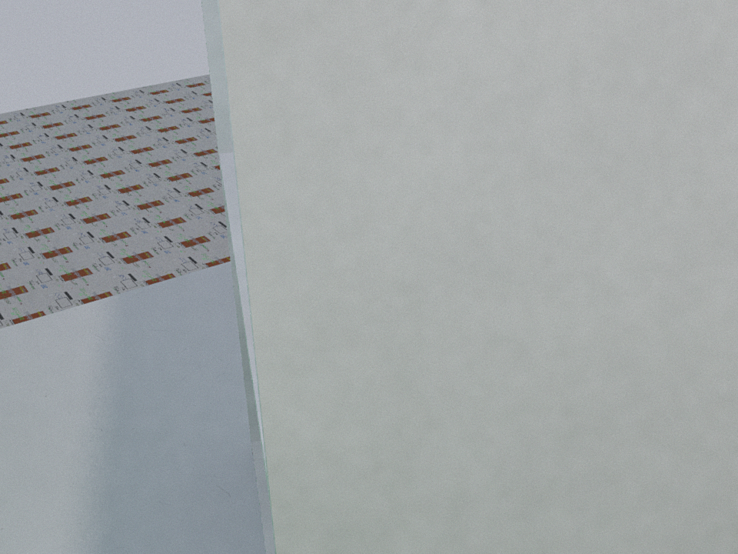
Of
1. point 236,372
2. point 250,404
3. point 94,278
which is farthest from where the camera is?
point 94,278

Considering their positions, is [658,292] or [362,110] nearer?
[362,110]

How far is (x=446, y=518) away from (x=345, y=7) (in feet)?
0.689

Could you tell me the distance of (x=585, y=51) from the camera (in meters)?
0.313

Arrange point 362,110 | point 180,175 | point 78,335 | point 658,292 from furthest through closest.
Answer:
point 180,175, point 78,335, point 658,292, point 362,110

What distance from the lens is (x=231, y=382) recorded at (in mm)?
1043

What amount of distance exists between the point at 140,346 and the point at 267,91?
866mm

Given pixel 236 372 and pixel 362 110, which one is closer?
pixel 362 110

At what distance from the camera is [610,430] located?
0.386 meters

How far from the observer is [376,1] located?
0.293 m

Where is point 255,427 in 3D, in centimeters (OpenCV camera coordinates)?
(-10.9, 14.4, 91.3)

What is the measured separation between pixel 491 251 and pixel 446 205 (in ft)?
0.085

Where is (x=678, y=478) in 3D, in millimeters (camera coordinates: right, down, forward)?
(132, 86, 405)

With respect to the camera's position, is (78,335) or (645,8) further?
(78,335)

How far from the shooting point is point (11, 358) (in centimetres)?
110.5

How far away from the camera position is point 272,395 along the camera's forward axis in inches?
13.72

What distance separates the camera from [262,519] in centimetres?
82.0

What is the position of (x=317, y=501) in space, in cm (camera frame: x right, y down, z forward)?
(-2.0, 8.8, 37.4)

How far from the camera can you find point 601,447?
389mm

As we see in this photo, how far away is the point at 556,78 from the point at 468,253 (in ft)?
0.221

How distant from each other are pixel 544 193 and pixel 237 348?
32.00 inches

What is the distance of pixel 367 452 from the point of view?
1.208 ft

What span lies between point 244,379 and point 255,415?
41mm
